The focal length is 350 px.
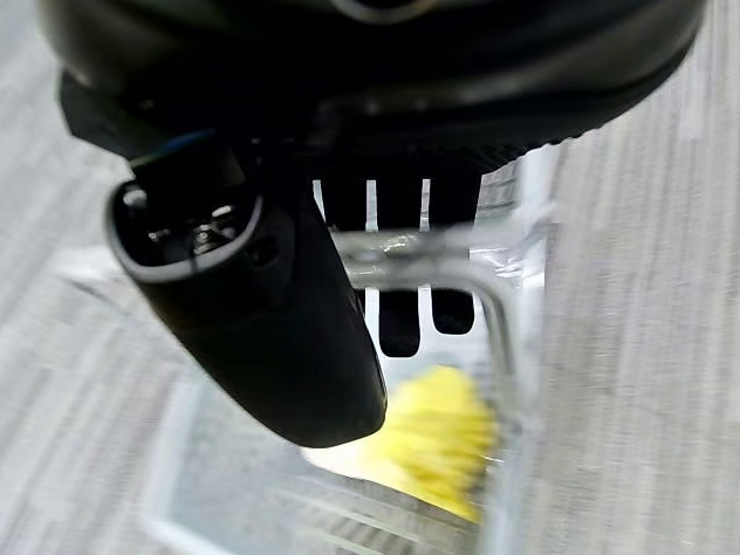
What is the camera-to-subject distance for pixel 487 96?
2.09 inches

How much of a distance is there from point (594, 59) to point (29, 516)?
1.050 meters

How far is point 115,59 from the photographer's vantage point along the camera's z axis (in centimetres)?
4.6

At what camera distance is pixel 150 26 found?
0.044m

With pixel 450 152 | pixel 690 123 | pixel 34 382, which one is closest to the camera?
pixel 450 152

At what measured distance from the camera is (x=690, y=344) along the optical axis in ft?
1.761

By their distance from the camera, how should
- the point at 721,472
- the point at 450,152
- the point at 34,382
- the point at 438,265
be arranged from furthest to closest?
the point at 34,382 > the point at 721,472 > the point at 438,265 > the point at 450,152

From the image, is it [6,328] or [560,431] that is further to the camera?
[6,328]

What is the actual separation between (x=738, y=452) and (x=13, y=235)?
1.649m

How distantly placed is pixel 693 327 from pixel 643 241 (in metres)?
0.159

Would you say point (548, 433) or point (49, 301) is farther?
point (49, 301)

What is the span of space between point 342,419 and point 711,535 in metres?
0.663

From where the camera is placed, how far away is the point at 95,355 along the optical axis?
0.783 meters

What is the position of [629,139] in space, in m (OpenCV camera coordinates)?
(0.505, -0.268, 0.692)

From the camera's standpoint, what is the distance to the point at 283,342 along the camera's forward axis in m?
0.068

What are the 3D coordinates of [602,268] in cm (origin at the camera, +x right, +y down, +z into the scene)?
(40.3, -1.5, 61.0)

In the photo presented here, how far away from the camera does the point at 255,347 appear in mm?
66

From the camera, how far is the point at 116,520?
0.619 m

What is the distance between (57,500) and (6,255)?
0.711 m

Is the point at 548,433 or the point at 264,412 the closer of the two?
the point at 264,412

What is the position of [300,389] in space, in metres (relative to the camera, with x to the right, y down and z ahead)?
(-0.015, 0.025, 0.077)

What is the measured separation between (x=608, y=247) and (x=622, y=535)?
0.443 metres

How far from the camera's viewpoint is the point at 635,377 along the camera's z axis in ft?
1.761
